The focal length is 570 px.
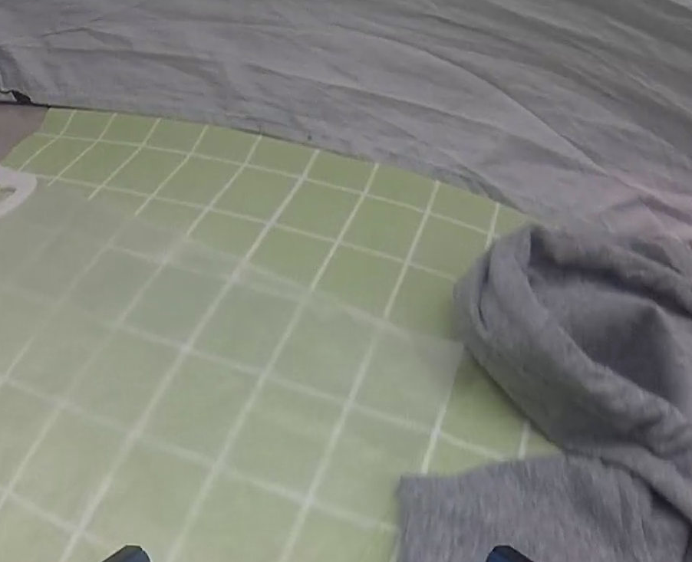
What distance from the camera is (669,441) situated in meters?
0.198

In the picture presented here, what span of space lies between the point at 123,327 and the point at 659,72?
317mm

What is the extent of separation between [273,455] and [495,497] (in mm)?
88

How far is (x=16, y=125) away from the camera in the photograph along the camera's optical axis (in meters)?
0.390

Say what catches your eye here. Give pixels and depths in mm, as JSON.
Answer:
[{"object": "green gridded mat", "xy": [163, 360], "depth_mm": 243}, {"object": "pale grey sheet", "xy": [357, 15], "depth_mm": 334}, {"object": "grey hoodie", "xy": [647, 474], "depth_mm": 192}]

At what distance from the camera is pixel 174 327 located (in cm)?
25.6

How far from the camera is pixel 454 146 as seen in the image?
1.138 ft

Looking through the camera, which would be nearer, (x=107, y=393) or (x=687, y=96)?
(x=107, y=393)

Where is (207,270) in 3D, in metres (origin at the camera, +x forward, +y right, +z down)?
(0.282, -0.069, -0.007)

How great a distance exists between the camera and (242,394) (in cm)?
23.3

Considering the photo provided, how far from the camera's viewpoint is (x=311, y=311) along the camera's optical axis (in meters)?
0.269

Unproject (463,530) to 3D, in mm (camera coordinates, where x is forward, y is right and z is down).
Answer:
(185, 43, 86)

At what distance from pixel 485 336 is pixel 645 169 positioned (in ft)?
0.617

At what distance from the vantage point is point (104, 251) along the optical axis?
0.289 meters

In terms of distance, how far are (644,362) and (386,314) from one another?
121 mm

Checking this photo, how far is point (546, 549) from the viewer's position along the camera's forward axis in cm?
18.6

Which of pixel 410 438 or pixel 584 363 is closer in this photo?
pixel 584 363

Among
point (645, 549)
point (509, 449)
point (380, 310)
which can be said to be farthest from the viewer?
point (380, 310)
